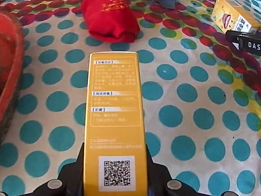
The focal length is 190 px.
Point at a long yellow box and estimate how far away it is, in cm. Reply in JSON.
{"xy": [115, 118], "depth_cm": 9.3}
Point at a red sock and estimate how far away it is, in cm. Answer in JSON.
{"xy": [113, 14], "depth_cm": 20.0}
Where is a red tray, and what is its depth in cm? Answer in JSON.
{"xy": [18, 57], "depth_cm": 16.9}
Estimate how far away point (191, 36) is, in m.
0.252
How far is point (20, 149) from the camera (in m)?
0.157
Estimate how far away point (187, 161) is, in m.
0.154
